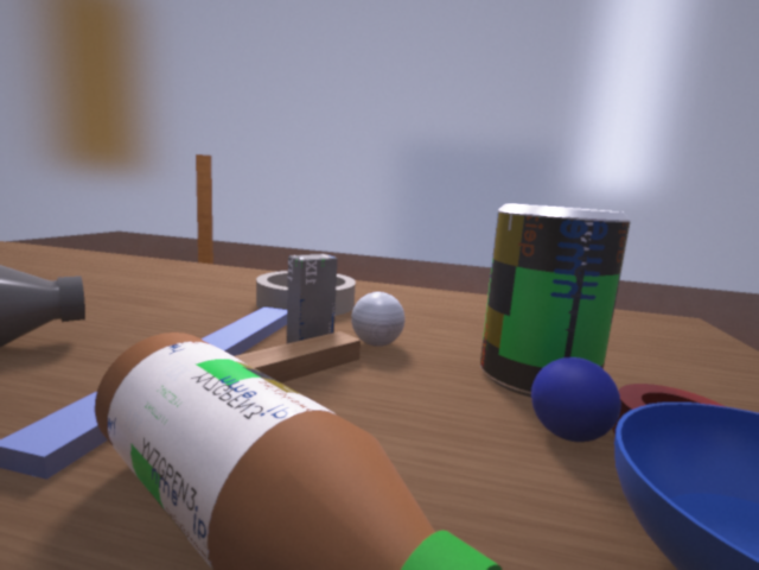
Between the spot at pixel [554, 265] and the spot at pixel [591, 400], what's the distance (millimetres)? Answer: 75
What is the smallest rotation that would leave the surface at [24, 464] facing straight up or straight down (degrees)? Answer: 90
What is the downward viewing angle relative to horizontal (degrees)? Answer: 12
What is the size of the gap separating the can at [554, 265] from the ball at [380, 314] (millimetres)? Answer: 58
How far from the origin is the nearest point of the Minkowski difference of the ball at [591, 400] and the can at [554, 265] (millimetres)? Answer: 14
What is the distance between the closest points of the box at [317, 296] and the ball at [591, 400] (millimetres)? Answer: 148
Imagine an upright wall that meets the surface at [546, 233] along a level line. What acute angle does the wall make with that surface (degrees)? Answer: 0
